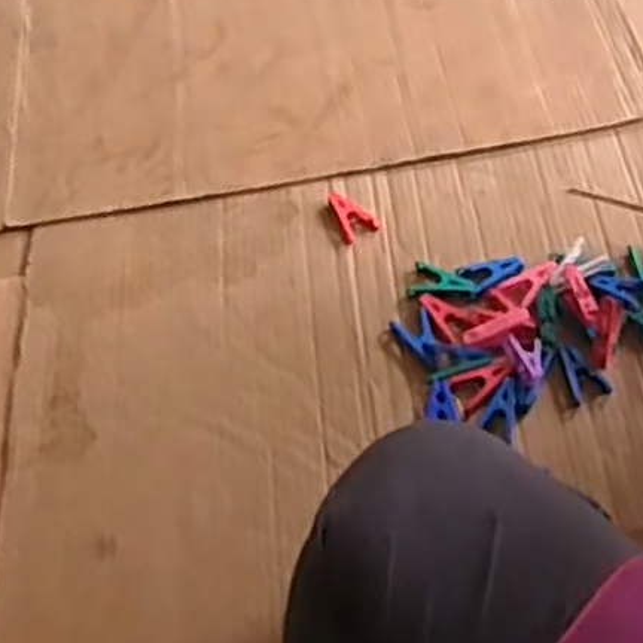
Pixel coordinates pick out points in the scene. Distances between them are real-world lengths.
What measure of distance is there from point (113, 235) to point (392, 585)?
469 millimetres

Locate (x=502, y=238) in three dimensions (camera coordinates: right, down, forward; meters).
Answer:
(0.148, -0.068, 0.865)

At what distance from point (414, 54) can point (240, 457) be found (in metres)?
0.431

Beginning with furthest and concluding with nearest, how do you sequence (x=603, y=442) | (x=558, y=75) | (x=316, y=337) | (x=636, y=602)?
(x=558, y=75) → (x=316, y=337) → (x=603, y=442) → (x=636, y=602)

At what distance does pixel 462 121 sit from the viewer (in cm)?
94.6

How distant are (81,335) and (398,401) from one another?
0.256 m

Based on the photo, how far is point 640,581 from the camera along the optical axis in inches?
21.36

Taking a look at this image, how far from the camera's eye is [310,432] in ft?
2.606

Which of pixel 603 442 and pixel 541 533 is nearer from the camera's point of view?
pixel 541 533

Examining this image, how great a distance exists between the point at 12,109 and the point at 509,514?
655 mm

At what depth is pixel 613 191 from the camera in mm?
877

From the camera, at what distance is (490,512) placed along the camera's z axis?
1.856 ft

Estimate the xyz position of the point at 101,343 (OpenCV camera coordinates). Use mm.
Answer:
(-169, 16, 857)

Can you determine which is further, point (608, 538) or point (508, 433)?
point (508, 433)

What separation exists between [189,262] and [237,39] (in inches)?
10.41

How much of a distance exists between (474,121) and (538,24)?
0.443 ft

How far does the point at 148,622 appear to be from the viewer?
2.388ft

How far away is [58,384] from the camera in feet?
2.750

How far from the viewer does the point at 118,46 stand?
104.9 cm

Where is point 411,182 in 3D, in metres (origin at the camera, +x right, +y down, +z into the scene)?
(0.078, -0.120, 0.918)

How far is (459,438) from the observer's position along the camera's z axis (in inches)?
23.91

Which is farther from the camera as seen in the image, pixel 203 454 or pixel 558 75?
pixel 558 75

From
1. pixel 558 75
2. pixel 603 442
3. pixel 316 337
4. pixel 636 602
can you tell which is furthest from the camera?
pixel 558 75
